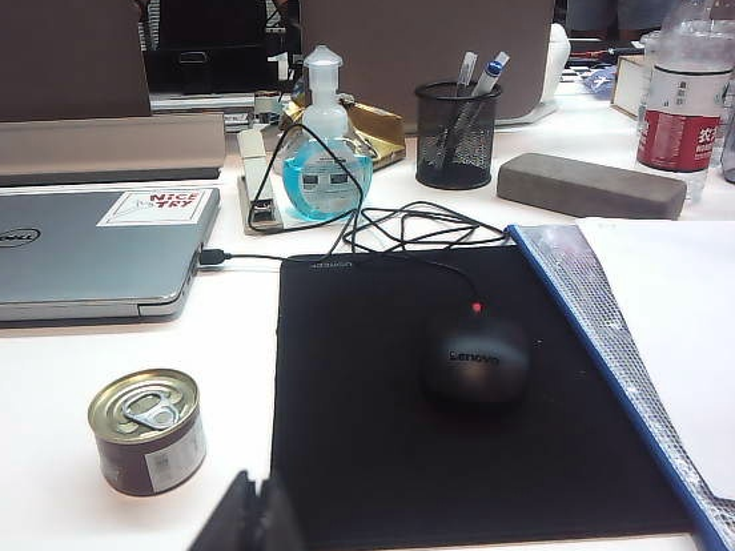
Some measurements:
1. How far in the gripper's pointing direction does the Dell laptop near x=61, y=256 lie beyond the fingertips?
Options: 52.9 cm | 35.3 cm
35.3 cm
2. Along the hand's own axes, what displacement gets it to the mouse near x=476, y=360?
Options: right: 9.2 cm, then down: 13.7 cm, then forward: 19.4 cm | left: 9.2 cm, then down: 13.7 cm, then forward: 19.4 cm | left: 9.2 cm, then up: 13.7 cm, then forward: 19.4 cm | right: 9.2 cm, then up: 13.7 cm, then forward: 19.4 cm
right: 9.2 cm, then down: 13.7 cm, then forward: 19.4 cm
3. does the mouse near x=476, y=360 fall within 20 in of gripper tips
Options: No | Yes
Yes
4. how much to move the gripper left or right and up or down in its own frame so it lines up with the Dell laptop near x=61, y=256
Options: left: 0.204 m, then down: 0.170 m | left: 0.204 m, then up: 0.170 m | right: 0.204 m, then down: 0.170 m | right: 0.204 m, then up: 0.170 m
left: 0.204 m, then down: 0.170 m
